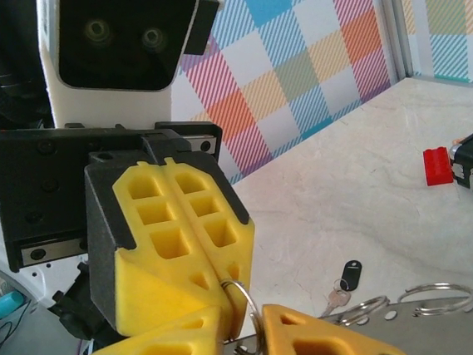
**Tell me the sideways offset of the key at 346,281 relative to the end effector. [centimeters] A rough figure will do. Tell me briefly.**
The lateral move that lines the hand up with the key at 346,281 is 14cm right.

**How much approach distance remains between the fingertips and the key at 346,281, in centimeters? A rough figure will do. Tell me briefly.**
The approach depth from the fingertips to the key at 346,281 is about 26cm.

